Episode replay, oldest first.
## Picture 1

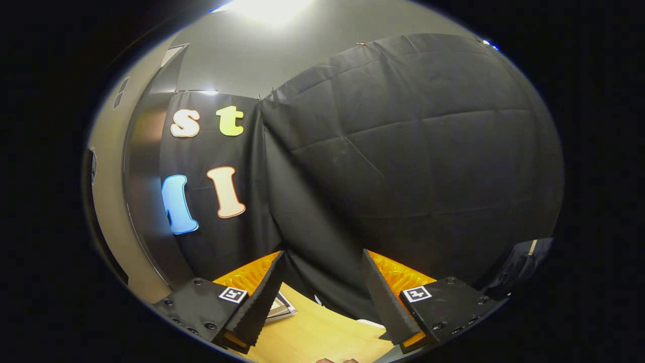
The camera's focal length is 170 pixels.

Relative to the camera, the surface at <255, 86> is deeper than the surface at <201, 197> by 40.3cm.
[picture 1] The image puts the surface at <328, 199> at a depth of 74.4cm.
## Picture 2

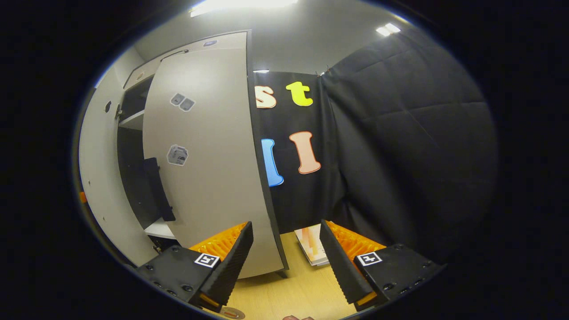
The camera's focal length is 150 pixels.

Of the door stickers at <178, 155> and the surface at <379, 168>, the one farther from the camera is the surface at <379, 168>.
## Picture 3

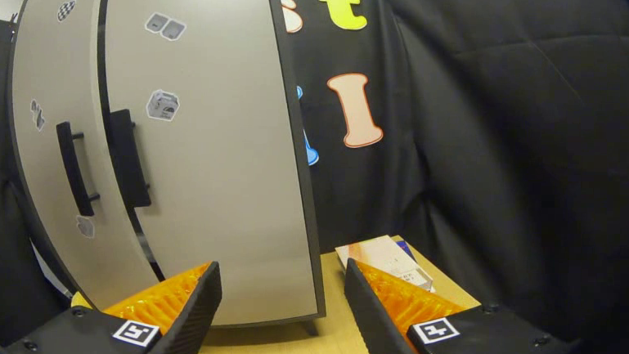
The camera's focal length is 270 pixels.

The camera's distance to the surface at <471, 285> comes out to 85.1cm.
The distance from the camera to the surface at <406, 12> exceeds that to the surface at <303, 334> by 36.2cm.
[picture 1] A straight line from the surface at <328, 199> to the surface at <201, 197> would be 65.9cm long.
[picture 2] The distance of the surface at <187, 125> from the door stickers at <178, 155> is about 7.5cm.
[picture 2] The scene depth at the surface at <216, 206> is 27.4cm.
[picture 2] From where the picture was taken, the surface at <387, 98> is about 55.4cm away.
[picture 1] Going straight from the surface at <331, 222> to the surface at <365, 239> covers 18.7cm.
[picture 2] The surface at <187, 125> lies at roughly 23.6cm from the camera.
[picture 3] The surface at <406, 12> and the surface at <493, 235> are 108.2cm apart.
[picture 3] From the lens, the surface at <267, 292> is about 41.9cm away.
